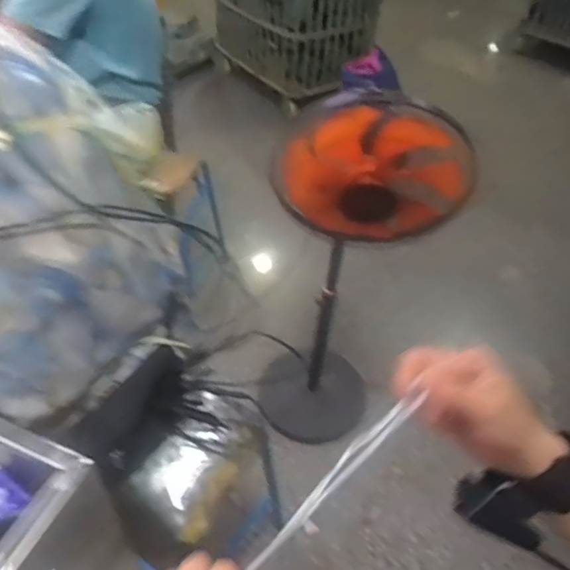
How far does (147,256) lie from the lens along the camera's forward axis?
72.2 cm

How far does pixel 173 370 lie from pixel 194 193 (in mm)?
1097

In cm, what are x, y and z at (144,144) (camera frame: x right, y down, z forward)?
(-18.3, -18.3, 68.9)

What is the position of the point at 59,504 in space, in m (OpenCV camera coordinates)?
(-0.213, 0.207, 0.498)

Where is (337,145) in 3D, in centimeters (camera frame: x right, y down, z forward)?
(8.1, -21.8, 82.5)

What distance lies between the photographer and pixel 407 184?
0.90 m

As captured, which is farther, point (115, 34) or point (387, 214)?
point (115, 34)

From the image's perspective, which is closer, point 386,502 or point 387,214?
point 387,214

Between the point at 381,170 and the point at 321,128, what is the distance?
0.13 m

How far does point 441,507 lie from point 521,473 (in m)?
1.14

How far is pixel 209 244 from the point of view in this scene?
701 mm

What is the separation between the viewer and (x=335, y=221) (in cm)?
96.9

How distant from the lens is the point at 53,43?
1.28 metres

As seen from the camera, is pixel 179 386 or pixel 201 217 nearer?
pixel 179 386

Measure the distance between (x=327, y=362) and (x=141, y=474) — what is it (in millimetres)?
836

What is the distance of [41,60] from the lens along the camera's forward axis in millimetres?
638

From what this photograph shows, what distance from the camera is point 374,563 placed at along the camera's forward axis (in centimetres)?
131.9

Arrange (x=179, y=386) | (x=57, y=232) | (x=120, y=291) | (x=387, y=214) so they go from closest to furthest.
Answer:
1. (x=57, y=232)
2. (x=120, y=291)
3. (x=179, y=386)
4. (x=387, y=214)

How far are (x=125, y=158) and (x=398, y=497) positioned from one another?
3.771 ft

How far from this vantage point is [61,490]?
1.650 ft

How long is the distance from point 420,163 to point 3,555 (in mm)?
742

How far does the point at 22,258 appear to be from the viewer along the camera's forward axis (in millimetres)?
570

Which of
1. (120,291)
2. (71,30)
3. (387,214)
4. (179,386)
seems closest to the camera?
(120,291)
